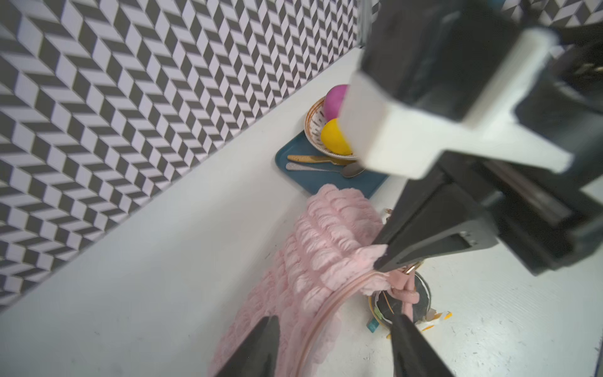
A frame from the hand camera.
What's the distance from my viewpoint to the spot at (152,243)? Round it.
15 inches
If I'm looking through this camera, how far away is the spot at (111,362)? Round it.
12 inches
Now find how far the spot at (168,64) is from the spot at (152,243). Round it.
12 inches
